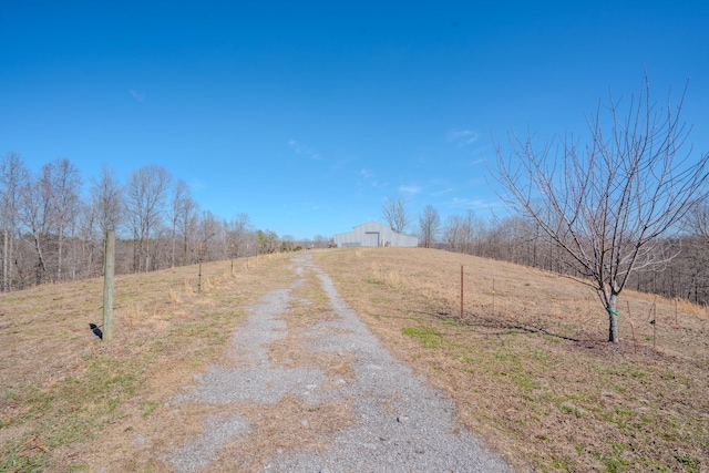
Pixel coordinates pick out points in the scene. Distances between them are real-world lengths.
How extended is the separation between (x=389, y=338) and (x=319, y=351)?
1687 millimetres

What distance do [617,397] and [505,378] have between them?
129cm

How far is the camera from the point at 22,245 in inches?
974

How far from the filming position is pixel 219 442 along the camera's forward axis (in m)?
2.82

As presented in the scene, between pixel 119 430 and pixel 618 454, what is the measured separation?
4.97 meters

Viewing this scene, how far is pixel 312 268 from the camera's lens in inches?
883

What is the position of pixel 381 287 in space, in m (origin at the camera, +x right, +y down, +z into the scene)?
(1.30, 2.45, 13.74)

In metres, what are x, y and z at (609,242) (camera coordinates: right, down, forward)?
(4.87, 0.11, 5.45)

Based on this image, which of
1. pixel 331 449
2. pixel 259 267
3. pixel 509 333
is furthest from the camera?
pixel 259 267

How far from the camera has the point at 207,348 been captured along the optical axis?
5.63 meters

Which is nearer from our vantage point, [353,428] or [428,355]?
[353,428]

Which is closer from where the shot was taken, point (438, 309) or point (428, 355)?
point (428, 355)

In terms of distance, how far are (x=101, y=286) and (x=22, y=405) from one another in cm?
1411

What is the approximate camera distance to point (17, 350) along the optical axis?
561cm

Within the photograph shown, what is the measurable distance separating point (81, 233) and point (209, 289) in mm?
28257

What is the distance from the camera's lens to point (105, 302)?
5.93m

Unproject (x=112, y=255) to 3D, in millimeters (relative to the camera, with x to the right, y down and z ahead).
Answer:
(-4943, 385, 5840)

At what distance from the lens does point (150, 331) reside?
6535mm

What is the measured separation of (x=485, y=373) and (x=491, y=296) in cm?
897

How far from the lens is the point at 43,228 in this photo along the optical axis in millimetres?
25703

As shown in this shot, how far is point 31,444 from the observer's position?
2.81m

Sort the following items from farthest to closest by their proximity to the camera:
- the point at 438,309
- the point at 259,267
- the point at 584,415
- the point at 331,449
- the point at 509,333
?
1. the point at 259,267
2. the point at 438,309
3. the point at 509,333
4. the point at 584,415
5. the point at 331,449

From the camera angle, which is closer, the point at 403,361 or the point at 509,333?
the point at 403,361
